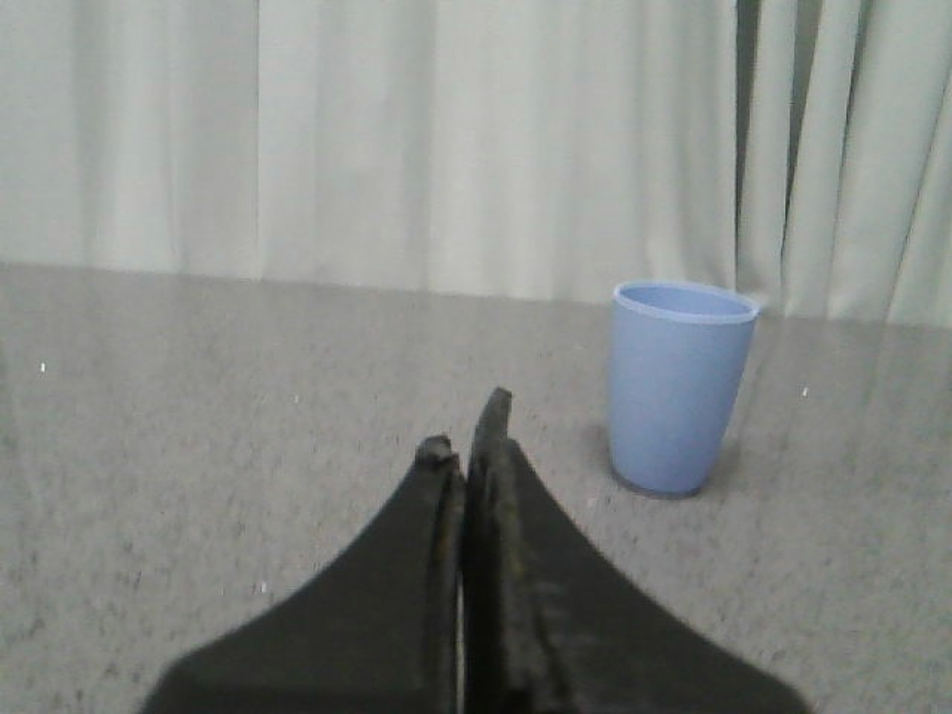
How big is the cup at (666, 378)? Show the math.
Physical span ≈ 12.5 cm
Edges: (638, 486), (691, 283)
Span in pixels = √((691 - 638)² + (486 - 283)²) = 210 px
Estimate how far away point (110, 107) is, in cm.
73.5
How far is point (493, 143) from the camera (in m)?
0.761
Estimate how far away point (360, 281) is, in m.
0.801
